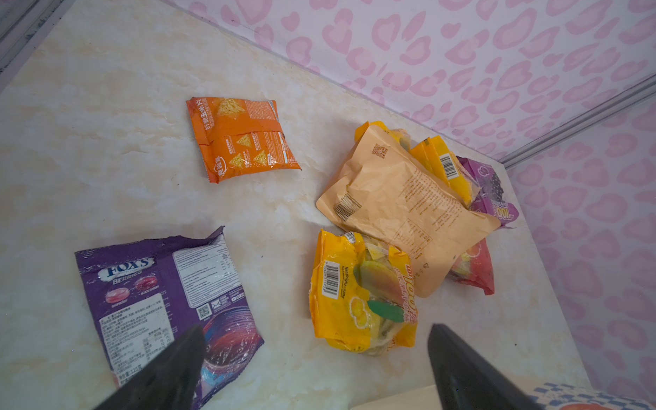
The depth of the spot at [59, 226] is 224 millimeters.
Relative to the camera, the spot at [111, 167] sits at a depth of 265 millimeters.
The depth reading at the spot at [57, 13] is 307 millimeters.
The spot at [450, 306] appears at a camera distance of 453 millimeters.
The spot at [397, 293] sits 323 millimeters from the camera.
